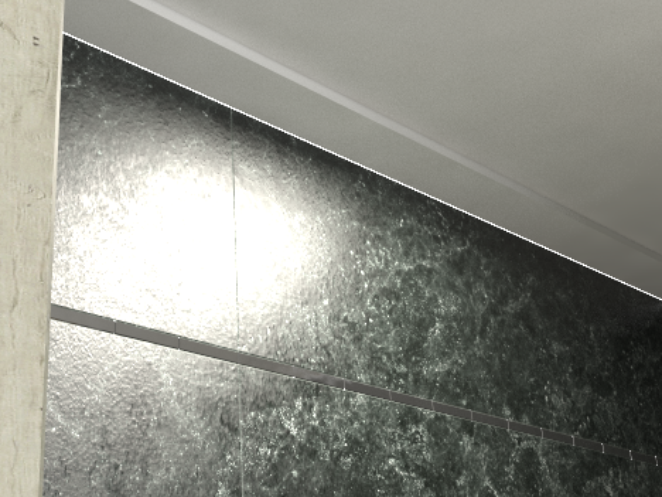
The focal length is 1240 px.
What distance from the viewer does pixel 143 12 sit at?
2636 millimetres

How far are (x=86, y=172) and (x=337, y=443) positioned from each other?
2.53ft

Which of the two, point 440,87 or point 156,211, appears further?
point 440,87

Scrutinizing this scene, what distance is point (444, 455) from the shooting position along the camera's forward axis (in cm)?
304

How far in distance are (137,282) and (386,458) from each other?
71 centimetres

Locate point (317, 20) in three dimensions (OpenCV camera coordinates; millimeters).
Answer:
(-27, -488, 2727)

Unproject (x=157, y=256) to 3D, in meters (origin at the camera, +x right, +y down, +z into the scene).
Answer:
(-0.33, 0.01, 2.64)

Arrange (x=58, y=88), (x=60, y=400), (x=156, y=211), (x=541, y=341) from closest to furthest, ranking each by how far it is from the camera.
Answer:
1. (x=58, y=88)
2. (x=60, y=400)
3. (x=156, y=211)
4. (x=541, y=341)

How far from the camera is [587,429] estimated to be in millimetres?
3533

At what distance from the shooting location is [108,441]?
2.40 meters

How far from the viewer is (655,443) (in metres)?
3.78

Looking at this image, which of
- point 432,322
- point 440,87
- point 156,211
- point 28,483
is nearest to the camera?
point 28,483

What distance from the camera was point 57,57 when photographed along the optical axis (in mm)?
1128

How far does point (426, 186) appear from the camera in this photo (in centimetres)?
335

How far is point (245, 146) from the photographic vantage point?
116 inches

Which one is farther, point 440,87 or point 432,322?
point 432,322

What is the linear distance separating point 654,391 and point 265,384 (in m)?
1.66

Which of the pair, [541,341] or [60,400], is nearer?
[60,400]

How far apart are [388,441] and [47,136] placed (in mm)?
1934

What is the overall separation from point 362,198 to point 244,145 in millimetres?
376

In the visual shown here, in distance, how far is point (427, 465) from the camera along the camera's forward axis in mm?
2981

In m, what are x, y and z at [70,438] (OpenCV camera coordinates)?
(-0.43, 0.33, 2.35)

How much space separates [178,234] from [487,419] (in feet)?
3.22
